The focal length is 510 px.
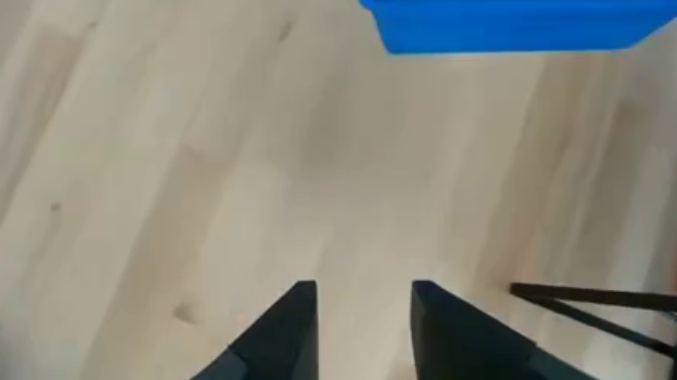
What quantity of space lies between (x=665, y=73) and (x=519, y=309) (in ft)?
1.01

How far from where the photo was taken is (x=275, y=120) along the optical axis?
16.85 inches

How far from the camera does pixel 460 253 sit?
46.8cm

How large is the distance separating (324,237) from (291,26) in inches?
7.25

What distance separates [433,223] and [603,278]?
0.635 ft

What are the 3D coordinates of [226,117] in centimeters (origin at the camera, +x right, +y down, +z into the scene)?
(-9.3, -5.9, 41.5)

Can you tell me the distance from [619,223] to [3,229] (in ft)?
1.82

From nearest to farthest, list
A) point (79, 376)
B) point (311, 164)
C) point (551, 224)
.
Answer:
point (79, 376), point (311, 164), point (551, 224)

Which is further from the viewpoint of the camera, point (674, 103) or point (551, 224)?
point (674, 103)

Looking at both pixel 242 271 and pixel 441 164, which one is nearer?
pixel 242 271

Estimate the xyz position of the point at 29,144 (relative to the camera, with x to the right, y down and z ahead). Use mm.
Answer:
(-232, -34, 366)

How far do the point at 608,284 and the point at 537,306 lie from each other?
8.6 cm

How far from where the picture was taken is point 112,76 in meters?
0.39

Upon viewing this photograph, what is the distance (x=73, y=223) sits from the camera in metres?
0.37

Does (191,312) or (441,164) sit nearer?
(191,312)

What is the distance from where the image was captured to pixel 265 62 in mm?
432

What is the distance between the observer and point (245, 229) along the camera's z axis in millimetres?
409

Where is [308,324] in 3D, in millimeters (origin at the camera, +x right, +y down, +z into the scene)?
(-5, 21, 79)

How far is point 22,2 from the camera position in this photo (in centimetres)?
37.7

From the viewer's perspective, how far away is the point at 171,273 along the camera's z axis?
0.39 metres

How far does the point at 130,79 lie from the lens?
39.5cm

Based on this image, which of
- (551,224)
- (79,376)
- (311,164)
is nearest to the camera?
(79,376)

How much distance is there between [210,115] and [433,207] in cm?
21.1
